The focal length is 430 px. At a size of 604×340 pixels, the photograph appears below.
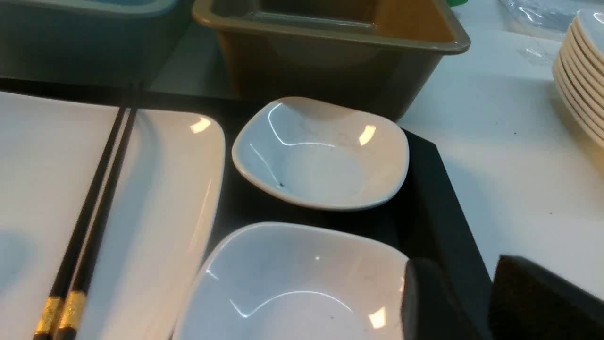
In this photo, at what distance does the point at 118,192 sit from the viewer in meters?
0.282

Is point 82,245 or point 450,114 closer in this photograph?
point 82,245

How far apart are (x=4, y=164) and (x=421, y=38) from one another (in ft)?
1.145

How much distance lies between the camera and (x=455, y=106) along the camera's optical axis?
0.415 metres

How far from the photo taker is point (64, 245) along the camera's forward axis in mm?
249

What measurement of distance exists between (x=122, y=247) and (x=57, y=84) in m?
0.181

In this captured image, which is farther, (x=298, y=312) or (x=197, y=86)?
(x=197, y=86)

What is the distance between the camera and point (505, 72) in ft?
1.563

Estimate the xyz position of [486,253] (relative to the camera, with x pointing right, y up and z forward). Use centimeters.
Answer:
(11.4, -4.9, 27.9)

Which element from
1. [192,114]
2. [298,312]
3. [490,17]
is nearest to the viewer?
[298,312]

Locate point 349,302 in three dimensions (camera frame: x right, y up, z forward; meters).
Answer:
(0.021, -0.068, 0.235)

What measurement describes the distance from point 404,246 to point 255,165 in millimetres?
112

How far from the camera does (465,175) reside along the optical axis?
1.105 feet

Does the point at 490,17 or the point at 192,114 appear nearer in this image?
the point at 192,114

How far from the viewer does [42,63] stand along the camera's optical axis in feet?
1.167

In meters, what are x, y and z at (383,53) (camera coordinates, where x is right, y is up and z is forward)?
(0.054, 0.092, 0.318)

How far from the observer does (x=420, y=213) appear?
0.879 ft

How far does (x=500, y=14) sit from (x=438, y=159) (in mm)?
418

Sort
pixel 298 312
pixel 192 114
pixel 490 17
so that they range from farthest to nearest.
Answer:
pixel 490 17
pixel 192 114
pixel 298 312

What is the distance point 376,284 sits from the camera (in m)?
0.229

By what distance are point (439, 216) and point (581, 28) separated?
0.251 m

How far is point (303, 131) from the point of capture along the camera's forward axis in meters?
0.344

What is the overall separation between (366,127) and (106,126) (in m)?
0.200
